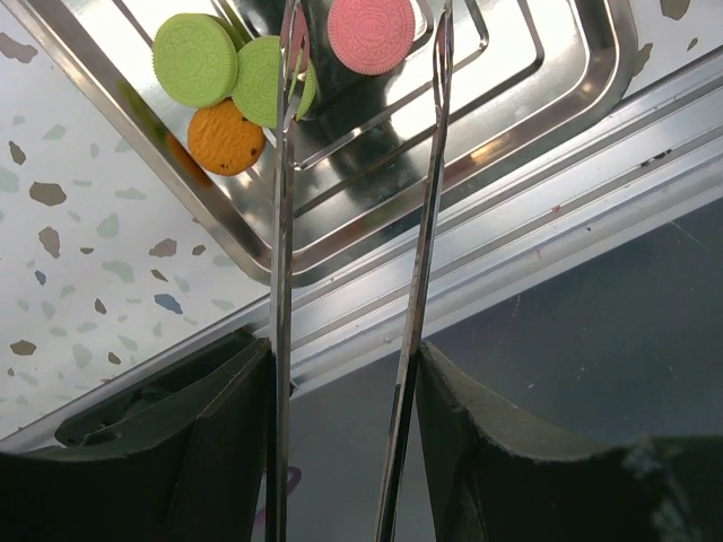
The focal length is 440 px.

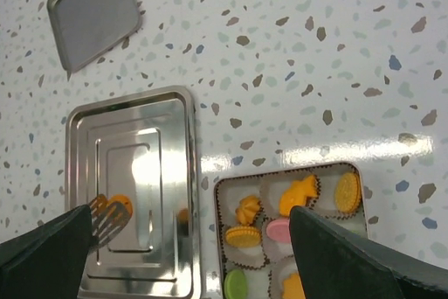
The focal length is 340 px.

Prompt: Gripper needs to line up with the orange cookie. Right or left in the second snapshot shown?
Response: Right.

